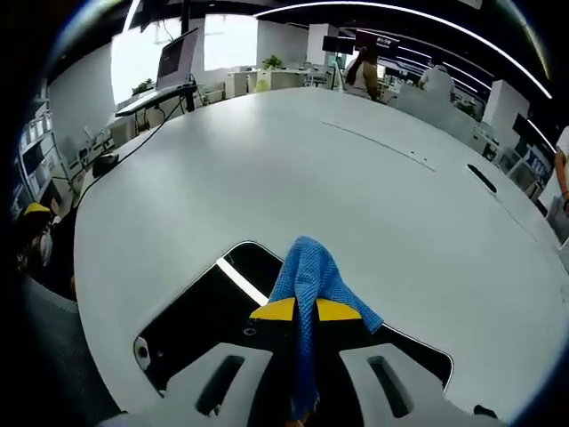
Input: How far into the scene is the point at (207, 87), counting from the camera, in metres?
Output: The point at (207, 87) has a depth from the camera of 3.518 metres.
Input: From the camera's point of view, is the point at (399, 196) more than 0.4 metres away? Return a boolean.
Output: false
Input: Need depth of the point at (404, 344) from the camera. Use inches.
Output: Along the camera's viewing axis, the point at (404, 344) is 4.0 inches out.
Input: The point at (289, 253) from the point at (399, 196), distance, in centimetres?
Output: distance from the point at (289, 253) to the point at (399, 196) is roughly 18.3 centimetres
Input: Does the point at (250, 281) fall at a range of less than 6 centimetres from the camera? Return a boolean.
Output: false
